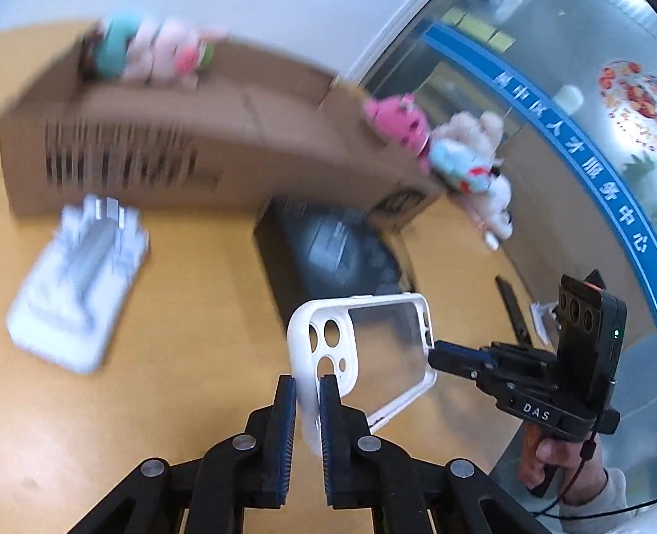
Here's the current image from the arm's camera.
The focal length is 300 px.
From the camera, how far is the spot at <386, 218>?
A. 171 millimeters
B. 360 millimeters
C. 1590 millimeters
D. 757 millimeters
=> B
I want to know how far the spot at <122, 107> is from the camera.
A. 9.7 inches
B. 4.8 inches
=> A
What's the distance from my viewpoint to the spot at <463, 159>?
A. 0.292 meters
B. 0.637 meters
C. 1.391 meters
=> B
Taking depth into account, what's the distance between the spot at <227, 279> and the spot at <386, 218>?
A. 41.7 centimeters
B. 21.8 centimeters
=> B
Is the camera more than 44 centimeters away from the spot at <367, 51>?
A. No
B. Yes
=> B
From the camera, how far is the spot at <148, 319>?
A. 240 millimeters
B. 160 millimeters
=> B
